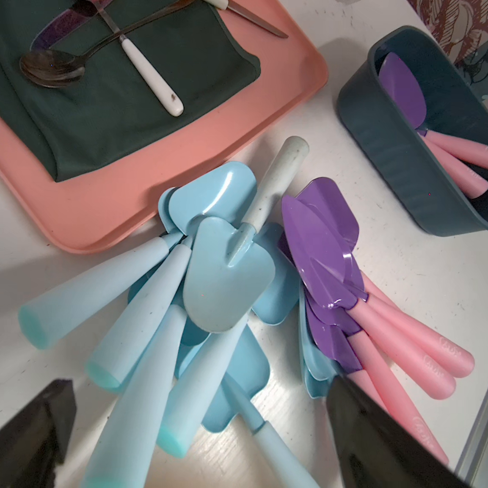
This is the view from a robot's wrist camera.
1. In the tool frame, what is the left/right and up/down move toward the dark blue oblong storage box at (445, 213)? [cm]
Move the gripper 27.8 centimeters right and 4.6 centimeters down.
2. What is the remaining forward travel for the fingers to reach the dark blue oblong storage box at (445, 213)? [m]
That'd be 0.234 meters.
